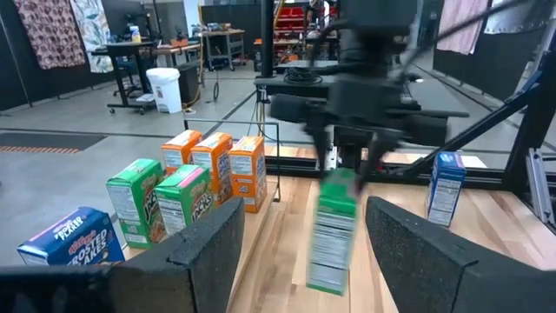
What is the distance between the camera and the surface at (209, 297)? about 0.07 m
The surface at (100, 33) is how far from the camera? about 5.26 m
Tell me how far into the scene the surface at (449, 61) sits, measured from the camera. about 5.50 m
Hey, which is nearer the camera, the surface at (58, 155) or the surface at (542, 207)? the surface at (542, 207)
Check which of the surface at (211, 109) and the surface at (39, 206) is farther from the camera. the surface at (211, 109)
